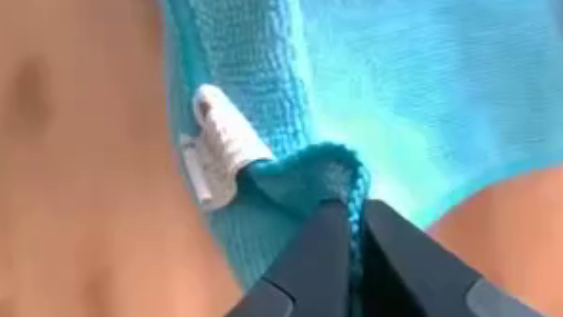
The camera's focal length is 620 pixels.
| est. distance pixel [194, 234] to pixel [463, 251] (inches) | 6 |
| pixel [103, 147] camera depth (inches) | 12 |
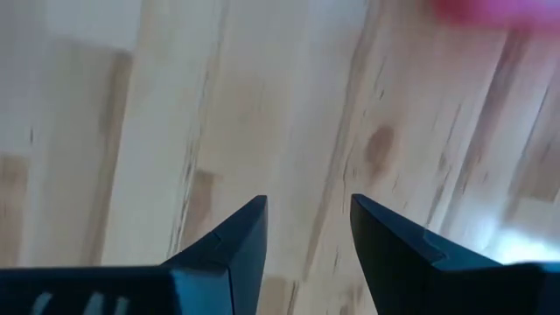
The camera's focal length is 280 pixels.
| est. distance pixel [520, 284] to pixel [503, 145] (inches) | 8 |
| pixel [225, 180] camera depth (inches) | 7 |
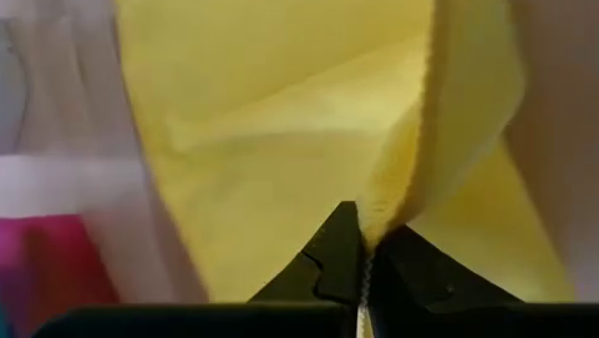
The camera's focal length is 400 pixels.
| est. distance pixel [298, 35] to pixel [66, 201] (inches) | 10 |
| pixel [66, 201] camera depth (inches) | 13 |
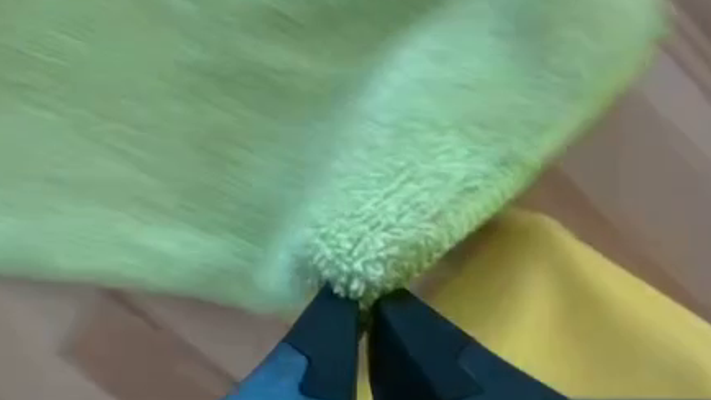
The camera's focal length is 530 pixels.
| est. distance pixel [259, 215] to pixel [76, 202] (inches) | 3 |
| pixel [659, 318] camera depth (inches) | 8 |
